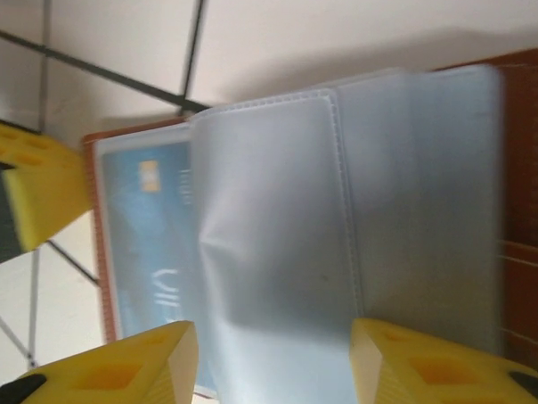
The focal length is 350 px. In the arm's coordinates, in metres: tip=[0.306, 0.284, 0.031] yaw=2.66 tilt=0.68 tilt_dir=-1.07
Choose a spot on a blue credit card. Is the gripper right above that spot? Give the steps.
Blue credit card: pixel (156, 280)
Spot straight below the gripper: (289, 326)
Gap right in the image: about -0.056 m
Gap up in the image: about 0.004 m
Image right, in the arm's axes = (cos(yaw), sin(yaw)) = (cos(2.66), sin(2.66)) = (-0.886, 0.463)
Image up, in the arm's axes = (-sin(yaw), cos(yaw)) = (-0.463, -0.886)
Move = gap right * image right + gap up * image up = -0.056 * (-0.886, 0.463) + 0.004 * (-0.463, -0.886) = (0.048, -0.029) m
New position = tip + move = (0.306, 0.284) + (0.048, -0.029) = (0.354, 0.255) m
Length of the move = sqrt(0.048^2 + (-0.029)^2) = 0.056 m
Lined up (within 0.02 m)? 0.056 >= 0.02, so no
